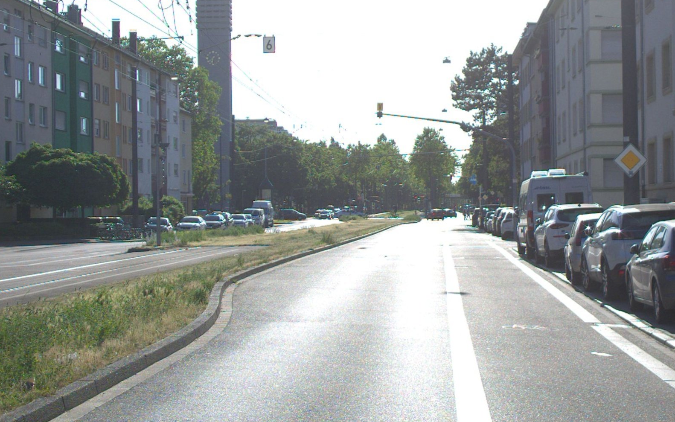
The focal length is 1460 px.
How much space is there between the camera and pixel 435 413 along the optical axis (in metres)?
11.3

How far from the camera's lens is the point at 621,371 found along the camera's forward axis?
1464 centimetres

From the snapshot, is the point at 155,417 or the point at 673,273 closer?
the point at 155,417

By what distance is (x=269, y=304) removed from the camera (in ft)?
74.4

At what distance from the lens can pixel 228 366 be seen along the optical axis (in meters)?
14.3

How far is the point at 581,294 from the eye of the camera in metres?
27.9

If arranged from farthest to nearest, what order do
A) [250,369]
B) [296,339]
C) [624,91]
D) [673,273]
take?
[624,91] → [673,273] → [296,339] → [250,369]

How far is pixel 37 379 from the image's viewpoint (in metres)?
11.3

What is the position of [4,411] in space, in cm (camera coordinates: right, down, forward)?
(-230, 137, 1006)

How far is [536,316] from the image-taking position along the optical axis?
2207 cm

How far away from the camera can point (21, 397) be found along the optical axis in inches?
418

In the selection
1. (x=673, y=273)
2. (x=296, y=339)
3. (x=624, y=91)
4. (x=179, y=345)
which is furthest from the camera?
(x=624, y=91)

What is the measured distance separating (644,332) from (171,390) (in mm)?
9515

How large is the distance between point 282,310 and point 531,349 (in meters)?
5.41

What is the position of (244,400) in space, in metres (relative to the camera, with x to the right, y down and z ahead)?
(-0.74, 1.50, 11.70)

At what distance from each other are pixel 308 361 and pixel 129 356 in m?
1.88

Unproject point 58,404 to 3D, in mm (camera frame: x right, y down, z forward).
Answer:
(-1993, 1375, 10437)

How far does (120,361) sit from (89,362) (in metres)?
0.51

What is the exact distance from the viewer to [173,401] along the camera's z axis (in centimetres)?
1149

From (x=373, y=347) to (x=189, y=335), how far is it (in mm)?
2091

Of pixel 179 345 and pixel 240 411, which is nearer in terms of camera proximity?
pixel 240 411

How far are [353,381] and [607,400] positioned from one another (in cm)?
228

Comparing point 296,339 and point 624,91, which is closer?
point 296,339
